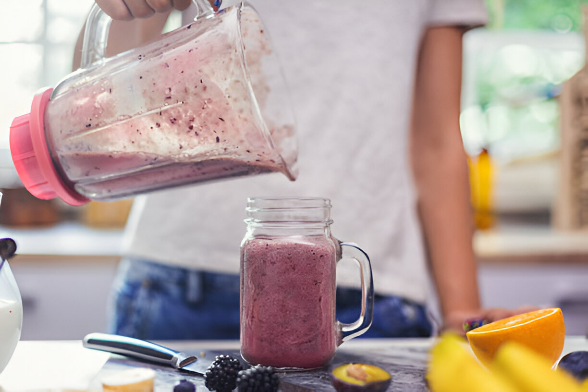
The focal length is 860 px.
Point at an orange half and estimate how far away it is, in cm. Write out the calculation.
Position in the image: (521, 332)
Edge pixels: (468, 340), (564, 328)
Size in pixels = √((564 − 468)² + (340 − 328)²) = 97 px
Actual size ≈ 7.9 cm
Distance = focal length × actual size ÷ size in pixels = 860 × 7.9 ÷ 97 = 70.0 cm
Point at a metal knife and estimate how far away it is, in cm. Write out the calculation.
Position in the image: (146, 352)
Edge pixels: (83, 338), (208, 366)
Size in pixels = √((208 − 83)² + (366 − 338)²) = 128 px
Actual size ≈ 11.2 cm
Distance = focal length × actual size ÷ size in pixels = 860 × 11.2 ÷ 128 = 75.2 cm
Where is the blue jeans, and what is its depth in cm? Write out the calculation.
Position in the image: (218, 305)
Edge pixels: (113, 299), (428, 320)
Size in pixels = √((428 − 113)² + (320 − 299)²) = 316 px
Actual size ≈ 35.7 cm
Distance = focal length × actual size ÷ size in pixels = 860 × 35.7 ÷ 316 = 97.2 cm
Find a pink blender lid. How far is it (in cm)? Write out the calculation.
Position in the image: (38, 154)
Edge pixels: (34, 94), (52, 198)
Size in pixels = √((52 − 34)² + (198 − 94)²) = 106 px
Actual size ≈ 8.7 cm
Distance = focal length × actual size ÷ size in pixels = 860 × 8.7 ÷ 106 = 70.6 cm
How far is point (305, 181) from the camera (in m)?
1.01
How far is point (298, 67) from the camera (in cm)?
100.6
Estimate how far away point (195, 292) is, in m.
0.97
